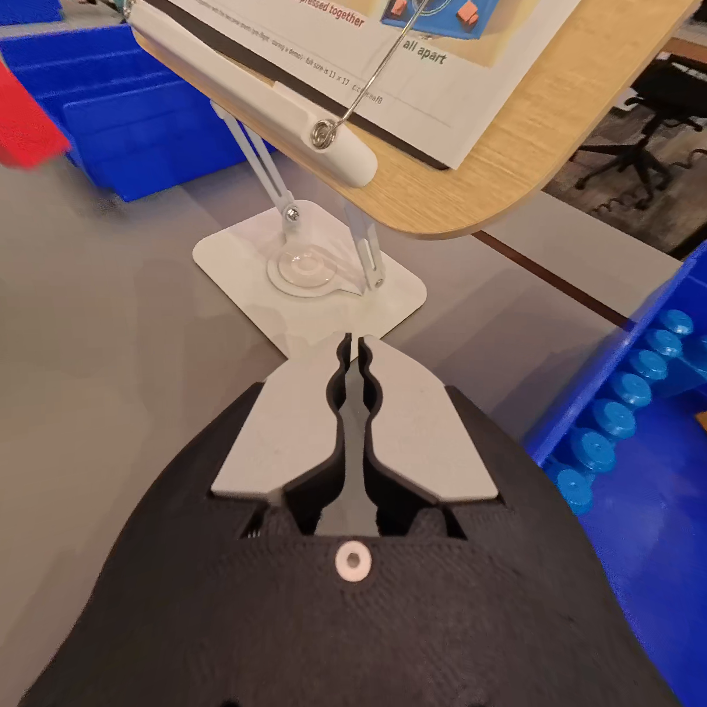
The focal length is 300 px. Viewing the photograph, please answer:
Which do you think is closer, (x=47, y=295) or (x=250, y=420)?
(x=250, y=420)

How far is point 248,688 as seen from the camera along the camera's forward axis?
1.50 inches

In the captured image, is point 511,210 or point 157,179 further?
point 157,179

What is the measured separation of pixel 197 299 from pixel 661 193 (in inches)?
121.51

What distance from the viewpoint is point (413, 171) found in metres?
0.124

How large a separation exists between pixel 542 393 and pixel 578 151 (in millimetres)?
3002

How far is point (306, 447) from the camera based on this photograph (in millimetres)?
75

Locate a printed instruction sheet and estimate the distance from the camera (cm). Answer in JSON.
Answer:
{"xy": [382, 46], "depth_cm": 12.7}

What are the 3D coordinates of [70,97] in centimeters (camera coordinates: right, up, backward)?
(-38.3, 34.8, -40.2)

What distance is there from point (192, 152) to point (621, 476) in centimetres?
55.9

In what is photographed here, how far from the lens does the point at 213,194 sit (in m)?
0.386

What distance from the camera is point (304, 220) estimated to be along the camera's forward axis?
1.190ft

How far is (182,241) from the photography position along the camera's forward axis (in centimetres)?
33.6

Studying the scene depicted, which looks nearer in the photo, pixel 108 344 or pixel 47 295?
pixel 108 344

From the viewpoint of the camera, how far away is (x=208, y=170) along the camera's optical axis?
40.3 cm

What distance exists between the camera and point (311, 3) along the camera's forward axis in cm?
14.4

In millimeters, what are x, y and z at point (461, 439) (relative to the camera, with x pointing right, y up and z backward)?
(28, -23, -77)

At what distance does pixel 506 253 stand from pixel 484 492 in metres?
0.372

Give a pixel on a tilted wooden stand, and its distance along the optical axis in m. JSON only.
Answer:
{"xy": [516, 172], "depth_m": 0.106}
